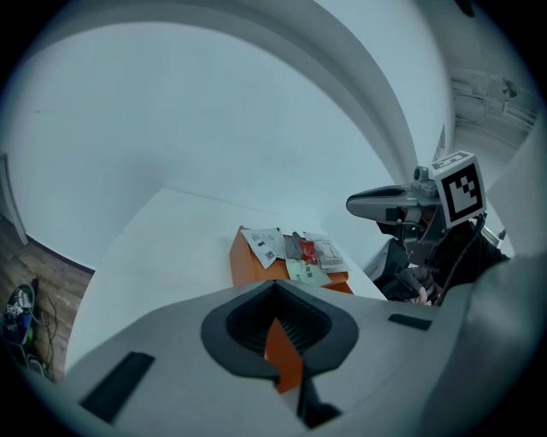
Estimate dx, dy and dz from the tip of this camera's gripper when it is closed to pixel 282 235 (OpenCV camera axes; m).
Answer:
(0.011, -0.015, 0.184)

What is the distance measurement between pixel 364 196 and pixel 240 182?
411 mm

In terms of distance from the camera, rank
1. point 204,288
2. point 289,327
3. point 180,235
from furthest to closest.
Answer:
point 180,235 > point 204,288 > point 289,327

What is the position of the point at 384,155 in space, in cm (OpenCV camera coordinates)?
(73.7, -42.1, 65.6)

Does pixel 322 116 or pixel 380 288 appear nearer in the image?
pixel 322 116

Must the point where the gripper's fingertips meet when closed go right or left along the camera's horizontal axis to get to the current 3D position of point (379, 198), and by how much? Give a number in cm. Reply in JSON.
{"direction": "right", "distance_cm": 14.2}

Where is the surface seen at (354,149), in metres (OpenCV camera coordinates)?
(0.416, -0.357, 0.559)

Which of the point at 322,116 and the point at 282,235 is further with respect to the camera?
the point at 322,116

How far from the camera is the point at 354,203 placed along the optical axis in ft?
0.581

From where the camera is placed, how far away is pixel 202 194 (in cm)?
44.2

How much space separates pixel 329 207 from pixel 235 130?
61.3 centimetres

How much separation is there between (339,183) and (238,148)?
54.2 cm

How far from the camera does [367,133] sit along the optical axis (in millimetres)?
531

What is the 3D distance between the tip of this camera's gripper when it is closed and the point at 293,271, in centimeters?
11.0

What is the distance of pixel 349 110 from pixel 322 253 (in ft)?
2.117

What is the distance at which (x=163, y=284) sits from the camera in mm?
156

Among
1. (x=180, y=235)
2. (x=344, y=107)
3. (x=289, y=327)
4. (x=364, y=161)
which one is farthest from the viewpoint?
(x=364, y=161)

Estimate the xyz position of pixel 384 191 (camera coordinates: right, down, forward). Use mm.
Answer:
(189, -46, 179)

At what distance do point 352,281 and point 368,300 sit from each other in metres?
0.461

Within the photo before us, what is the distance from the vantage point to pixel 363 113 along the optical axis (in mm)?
460

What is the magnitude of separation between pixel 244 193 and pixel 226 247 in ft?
0.862

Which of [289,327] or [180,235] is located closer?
[289,327]

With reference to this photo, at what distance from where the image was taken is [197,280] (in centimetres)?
19.6

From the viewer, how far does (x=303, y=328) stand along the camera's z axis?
0.068 metres

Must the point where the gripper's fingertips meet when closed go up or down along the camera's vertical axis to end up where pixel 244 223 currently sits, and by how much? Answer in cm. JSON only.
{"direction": "up", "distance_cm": 3.7}

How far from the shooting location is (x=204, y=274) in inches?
8.41

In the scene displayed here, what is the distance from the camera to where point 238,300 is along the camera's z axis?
0.070 m
